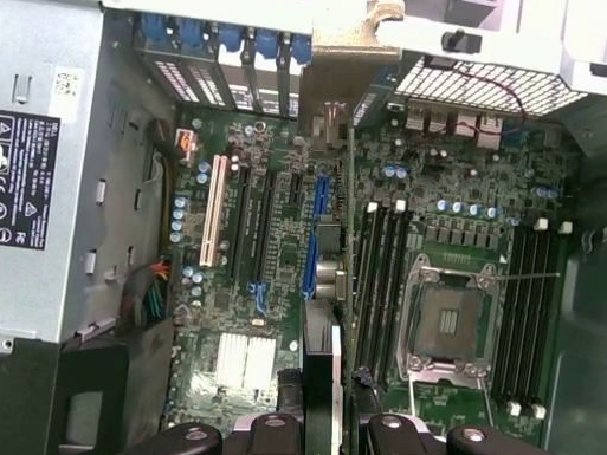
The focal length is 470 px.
> Please report the distance between the lens and the gpu at (335, 402). (in meters)
0.131 metres
> What is the distance between the gpu at (335, 402) and the point at (494, 142), measured point to point? (in meters)
0.279 metres
> How far away does the point at (483, 189) sit from the point where this was shot? (in meters)
0.378 metres
> Is the point at (602, 82) or is the point at (213, 274) the farther one from the camera?
The point at (213, 274)
> Which would the camera see as farther away: the point at (431, 151) or the point at (135, 27)?
The point at (431, 151)
> Where along the depth axis is the point at (494, 142), counting from the camera? (in meters)
0.349 metres
> What's the distance from my viewpoint to the point at (239, 166)? (in meters)
0.367 metres
> Tell me the distance between the point at (213, 274) and the point at (431, 151). (in meters)
0.197 metres
